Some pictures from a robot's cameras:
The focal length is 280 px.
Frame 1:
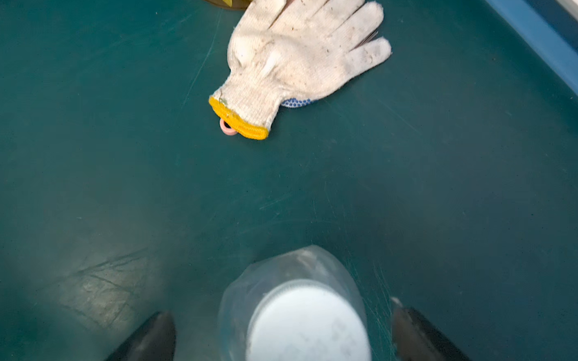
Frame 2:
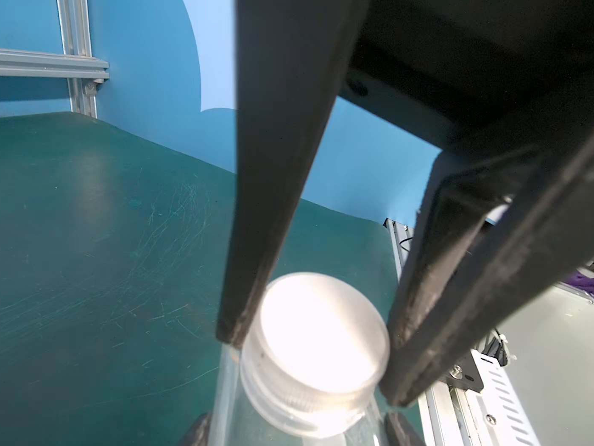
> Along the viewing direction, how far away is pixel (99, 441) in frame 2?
16.6 cm
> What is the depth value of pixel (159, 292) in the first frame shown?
23.3 cm
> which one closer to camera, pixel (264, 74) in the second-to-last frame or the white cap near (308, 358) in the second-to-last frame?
the white cap near (308, 358) in the second-to-last frame
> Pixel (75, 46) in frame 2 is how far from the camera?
58.0 cm
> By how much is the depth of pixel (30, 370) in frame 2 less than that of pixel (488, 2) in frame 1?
16.8 cm
